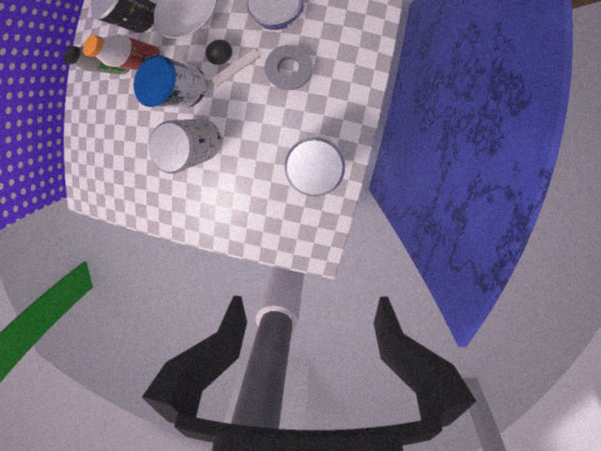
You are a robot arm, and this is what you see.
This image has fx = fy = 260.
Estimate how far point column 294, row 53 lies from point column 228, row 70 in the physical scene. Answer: 0.109 metres.
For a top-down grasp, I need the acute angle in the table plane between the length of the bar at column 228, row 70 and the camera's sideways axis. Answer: 31 degrees.
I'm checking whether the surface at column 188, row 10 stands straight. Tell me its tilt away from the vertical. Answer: 89 degrees.
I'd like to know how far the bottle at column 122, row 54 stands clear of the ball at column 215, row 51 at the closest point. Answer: 0.096 metres.
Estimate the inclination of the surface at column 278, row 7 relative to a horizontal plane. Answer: 0 degrees.
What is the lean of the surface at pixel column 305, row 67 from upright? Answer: 89 degrees.
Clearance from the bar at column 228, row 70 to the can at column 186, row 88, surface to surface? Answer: 0.010 metres.
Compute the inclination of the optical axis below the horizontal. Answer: 67 degrees.
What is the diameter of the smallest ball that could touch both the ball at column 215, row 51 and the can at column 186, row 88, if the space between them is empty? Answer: 0.023 metres.
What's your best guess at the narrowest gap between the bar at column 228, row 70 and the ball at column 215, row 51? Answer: 0.008 metres.
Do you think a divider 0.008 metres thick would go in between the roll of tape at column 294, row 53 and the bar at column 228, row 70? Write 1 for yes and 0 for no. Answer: 1
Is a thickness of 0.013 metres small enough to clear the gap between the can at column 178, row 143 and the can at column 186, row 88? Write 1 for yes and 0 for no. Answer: 1
